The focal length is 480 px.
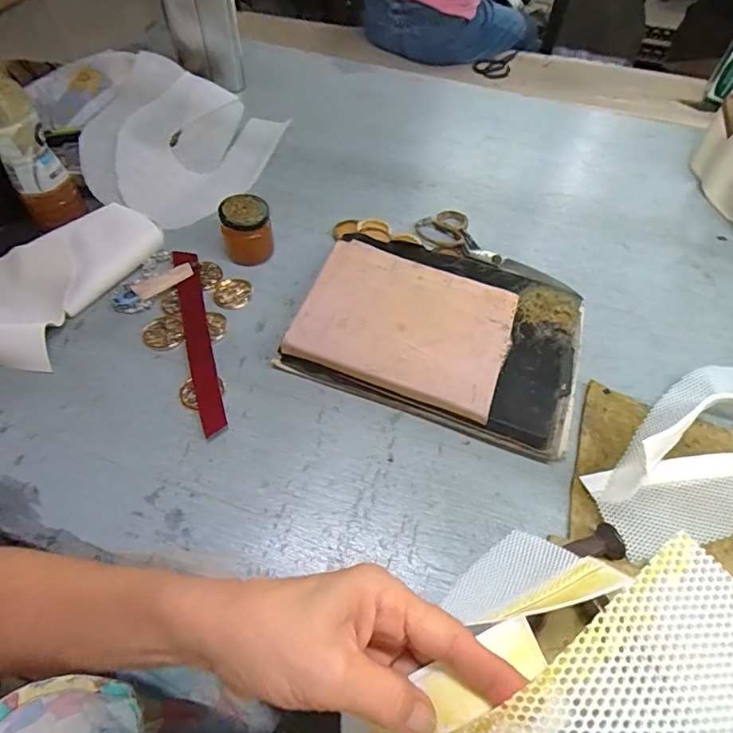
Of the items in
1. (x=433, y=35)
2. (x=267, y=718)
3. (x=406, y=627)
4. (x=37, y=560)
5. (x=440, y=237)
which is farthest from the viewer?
(x=433, y=35)

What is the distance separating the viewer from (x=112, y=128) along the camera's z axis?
0.665m

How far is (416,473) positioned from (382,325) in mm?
158

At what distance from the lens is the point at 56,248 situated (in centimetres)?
58.7

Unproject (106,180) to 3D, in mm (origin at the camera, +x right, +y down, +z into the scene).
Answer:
(-345, -247, 640)

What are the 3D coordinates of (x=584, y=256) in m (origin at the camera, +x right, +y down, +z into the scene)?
(0.293, -0.147, 0.648)

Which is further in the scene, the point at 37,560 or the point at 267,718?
the point at 267,718

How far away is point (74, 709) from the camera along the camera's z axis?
10.85 inches

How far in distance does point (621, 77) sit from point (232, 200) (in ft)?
4.622

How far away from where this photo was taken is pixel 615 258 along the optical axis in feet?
2.128

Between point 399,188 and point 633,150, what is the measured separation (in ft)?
1.373

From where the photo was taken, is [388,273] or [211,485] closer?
[211,485]

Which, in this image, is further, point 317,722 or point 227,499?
point 317,722

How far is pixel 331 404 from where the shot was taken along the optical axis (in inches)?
20.10

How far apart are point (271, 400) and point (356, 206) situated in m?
0.337

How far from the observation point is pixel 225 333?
0.551 m

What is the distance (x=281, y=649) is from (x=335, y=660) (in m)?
0.024

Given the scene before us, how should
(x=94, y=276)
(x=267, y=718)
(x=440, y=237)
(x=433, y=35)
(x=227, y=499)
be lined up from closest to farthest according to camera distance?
(x=227, y=499), (x=267, y=718), (x=94, y=276), (x=440, y=237), (x=433, y=35)

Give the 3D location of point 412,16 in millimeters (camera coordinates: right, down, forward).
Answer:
(123, -941, 1296)

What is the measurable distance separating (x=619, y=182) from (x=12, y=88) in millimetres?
806

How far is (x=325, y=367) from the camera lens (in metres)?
0.502

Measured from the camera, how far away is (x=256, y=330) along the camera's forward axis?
0.557 meters

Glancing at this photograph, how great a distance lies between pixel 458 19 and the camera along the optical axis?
50.68 inches
